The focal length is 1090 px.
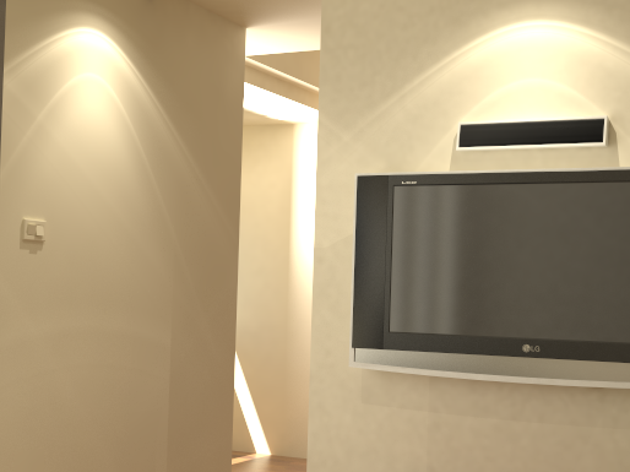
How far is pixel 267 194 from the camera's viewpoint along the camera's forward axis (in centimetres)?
828

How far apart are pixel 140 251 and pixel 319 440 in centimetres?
122

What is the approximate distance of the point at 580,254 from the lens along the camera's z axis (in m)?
3.87

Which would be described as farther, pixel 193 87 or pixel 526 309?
pixel 193 87

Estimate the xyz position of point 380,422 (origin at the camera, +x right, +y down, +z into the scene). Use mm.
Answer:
(259, 738, 4281)

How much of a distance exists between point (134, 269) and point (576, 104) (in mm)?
2056

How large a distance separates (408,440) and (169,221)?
163 centimetres

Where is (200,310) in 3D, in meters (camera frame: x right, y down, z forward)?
(-0.57, 0.37, 5.36)

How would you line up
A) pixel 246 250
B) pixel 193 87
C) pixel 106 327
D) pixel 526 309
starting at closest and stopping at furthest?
pixel 526 309, pixel 106 327, pixel 193 87, pixel 246 250

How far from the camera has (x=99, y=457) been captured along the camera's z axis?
4.63 m

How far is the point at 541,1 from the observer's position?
4.11m

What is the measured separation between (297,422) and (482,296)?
426 centimetres

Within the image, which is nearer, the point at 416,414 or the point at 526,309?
the point at 526,309

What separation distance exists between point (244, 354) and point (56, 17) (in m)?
4.31

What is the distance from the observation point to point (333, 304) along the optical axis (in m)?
4.40

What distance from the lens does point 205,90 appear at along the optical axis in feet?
17.7

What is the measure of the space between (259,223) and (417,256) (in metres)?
4.24

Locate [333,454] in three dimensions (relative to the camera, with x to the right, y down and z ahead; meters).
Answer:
(0.08, 0.88, 4.36)

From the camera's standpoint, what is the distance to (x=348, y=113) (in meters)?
4.43

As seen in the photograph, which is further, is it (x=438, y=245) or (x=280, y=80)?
(x=280, y=80)

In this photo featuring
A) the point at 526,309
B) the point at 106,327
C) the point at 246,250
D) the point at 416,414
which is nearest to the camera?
the point at 526,309

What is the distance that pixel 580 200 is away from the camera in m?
3.88

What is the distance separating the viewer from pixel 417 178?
4.16 metres
